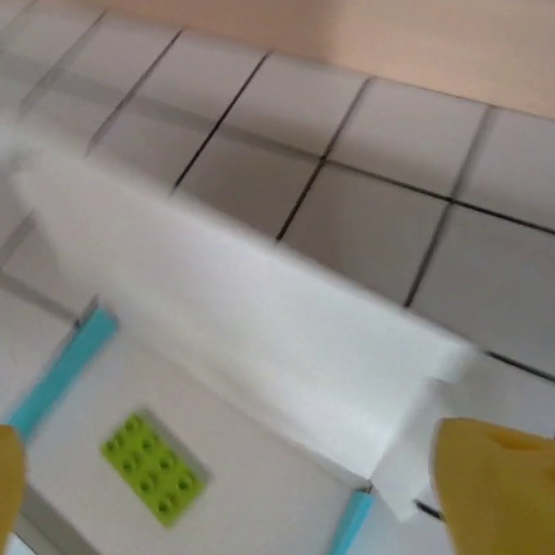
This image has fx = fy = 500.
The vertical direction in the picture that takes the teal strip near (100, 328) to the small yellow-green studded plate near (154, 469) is down.
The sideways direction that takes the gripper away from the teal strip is right.
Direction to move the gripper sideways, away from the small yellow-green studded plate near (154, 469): right.
